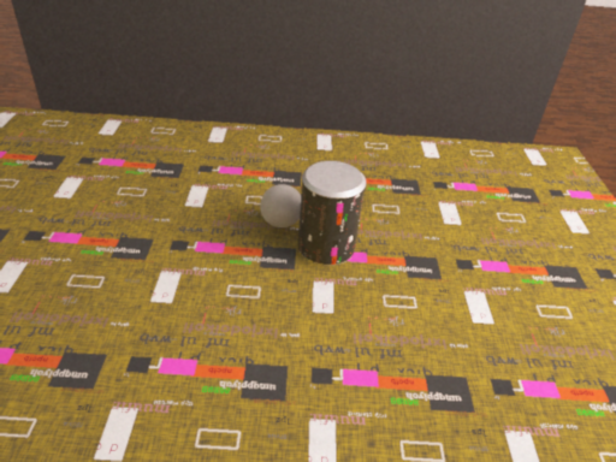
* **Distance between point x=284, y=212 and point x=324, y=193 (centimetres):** 10
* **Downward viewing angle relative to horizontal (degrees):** 39
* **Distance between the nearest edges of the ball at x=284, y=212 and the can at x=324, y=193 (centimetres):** 1
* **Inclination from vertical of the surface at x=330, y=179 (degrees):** 90
